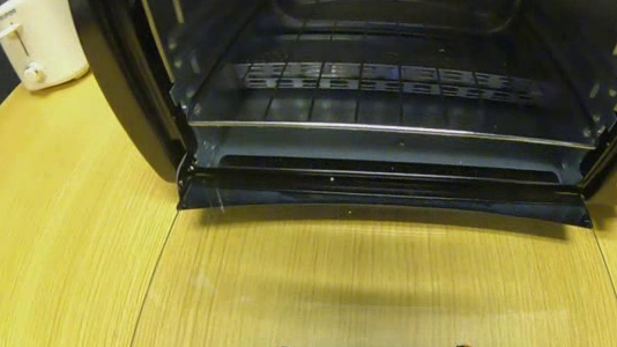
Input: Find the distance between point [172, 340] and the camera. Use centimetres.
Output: About 17.5 centimetres from the camera.
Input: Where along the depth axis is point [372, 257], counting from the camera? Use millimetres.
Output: It's about 195 millimetres away.
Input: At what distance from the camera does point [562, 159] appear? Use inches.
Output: That's 7.1 inches.
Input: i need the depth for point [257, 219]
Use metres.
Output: About 0.221 metres from the camera.
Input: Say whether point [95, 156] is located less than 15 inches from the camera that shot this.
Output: yes
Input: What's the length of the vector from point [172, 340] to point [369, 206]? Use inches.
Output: roughly 5.7 inches
